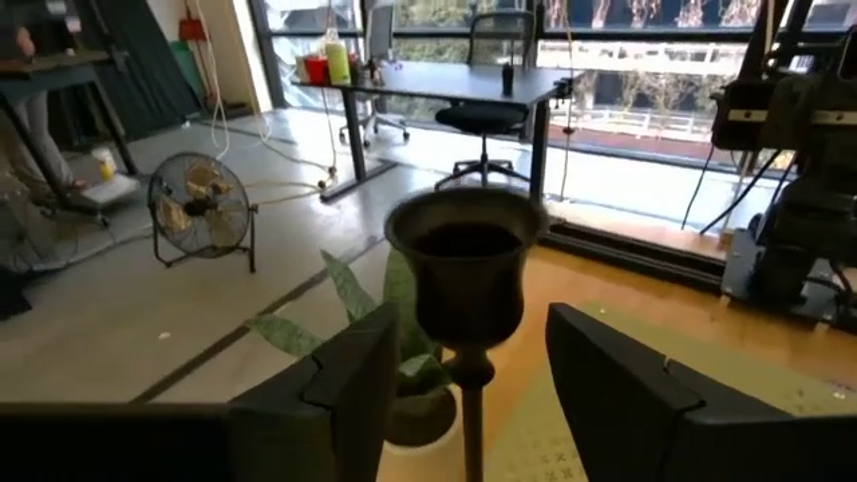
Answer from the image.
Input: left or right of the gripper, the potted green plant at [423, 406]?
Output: I'd say left.
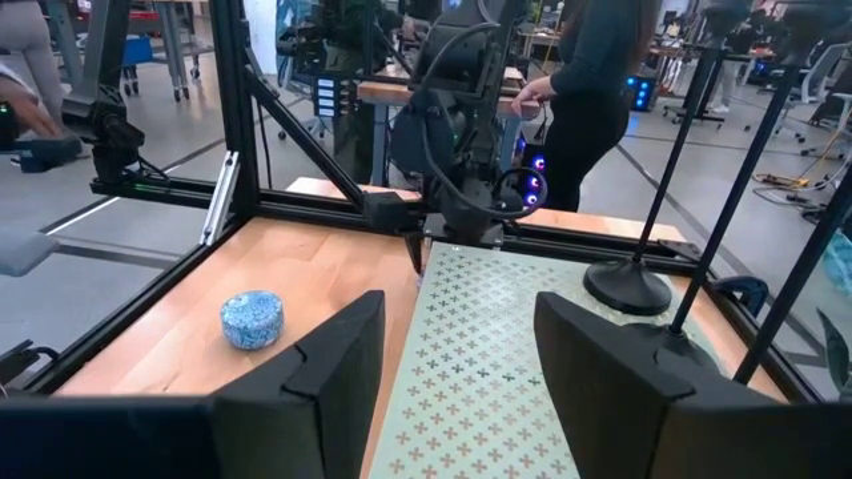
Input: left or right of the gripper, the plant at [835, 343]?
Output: I'd say right.
